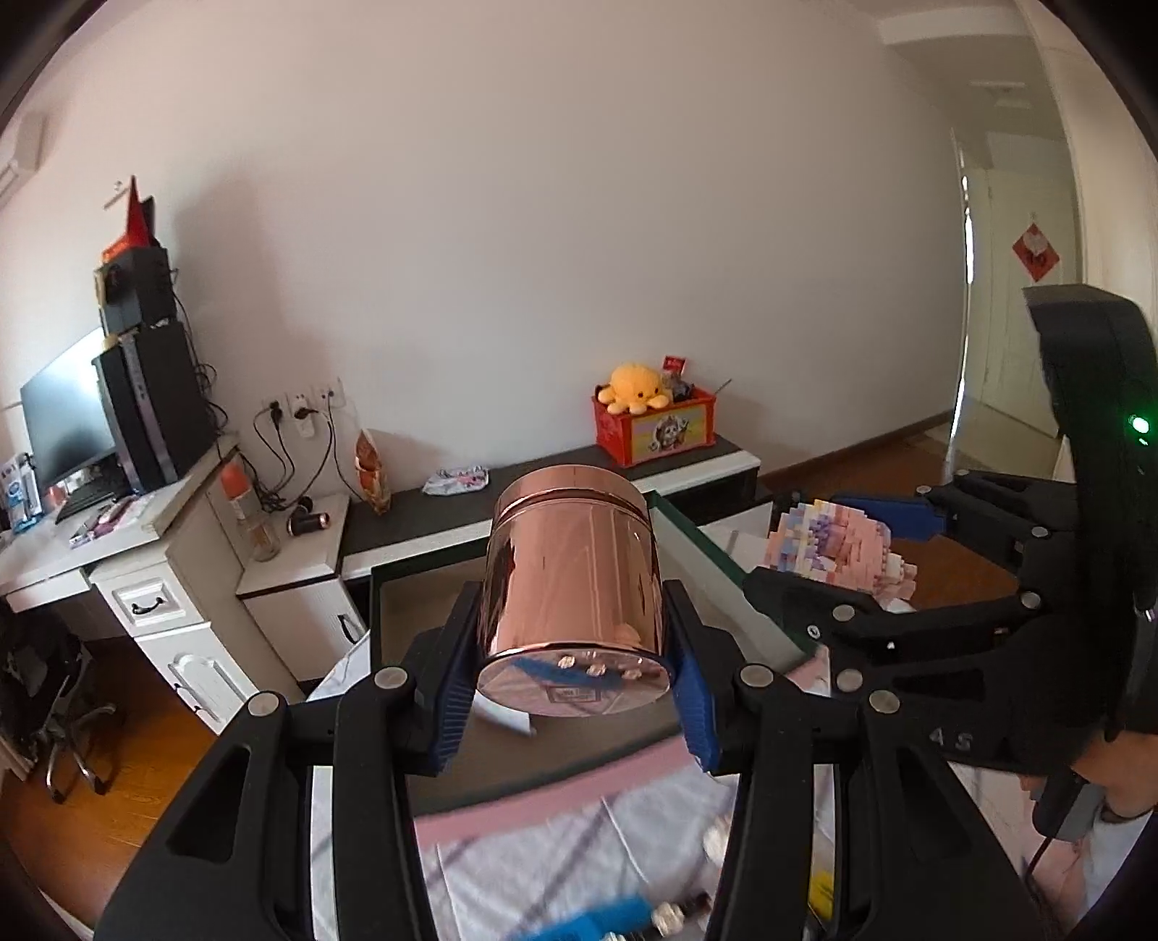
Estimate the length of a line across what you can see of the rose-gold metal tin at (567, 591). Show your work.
True size ≈ 3.8 cm
Edges: (483, 591), (659, 591)
Size in pixels = 659 - 483 = 176 px
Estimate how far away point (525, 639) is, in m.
0.079
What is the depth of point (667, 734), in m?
0.210
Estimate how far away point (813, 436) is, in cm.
181.6
